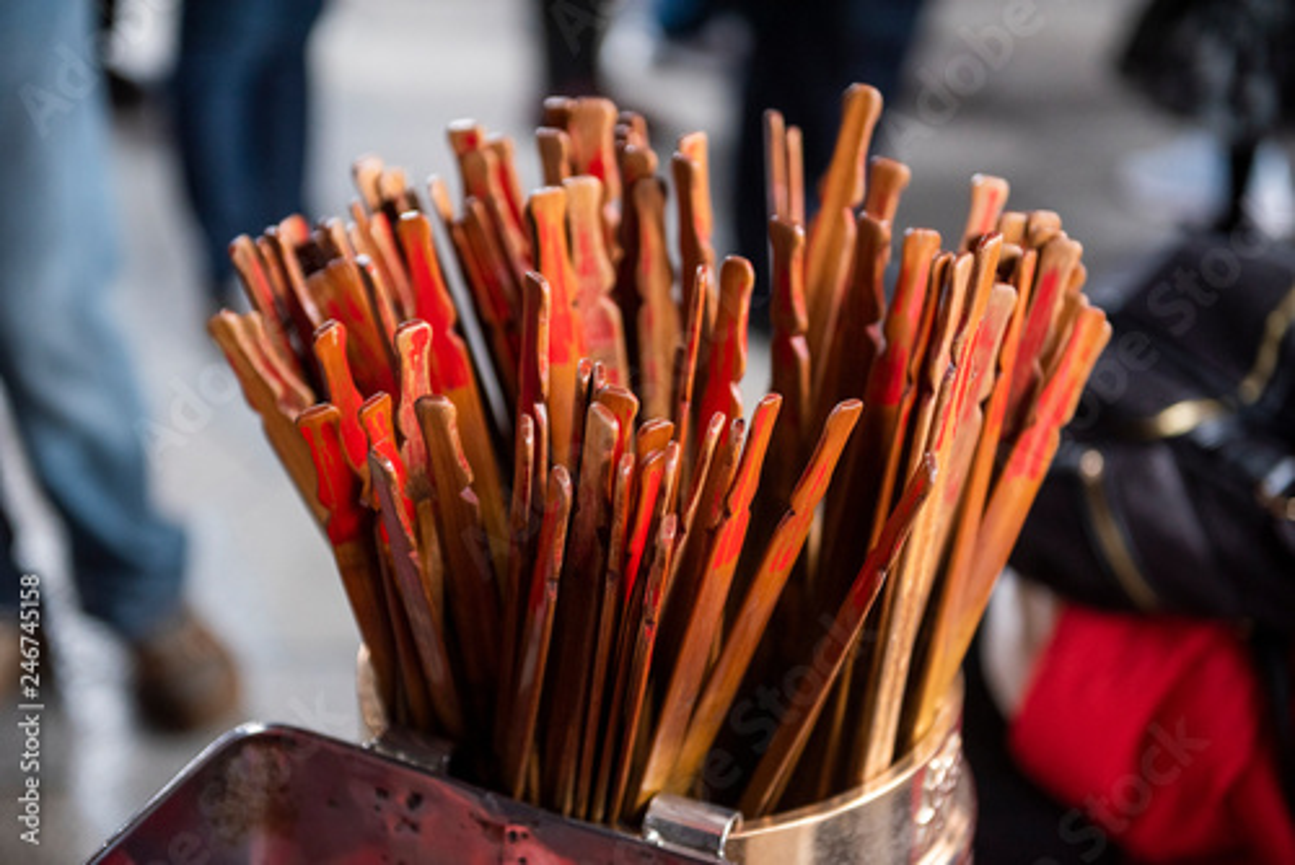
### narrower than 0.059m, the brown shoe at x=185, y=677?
no

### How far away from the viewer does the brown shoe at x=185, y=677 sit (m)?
Approximately 1.96m.

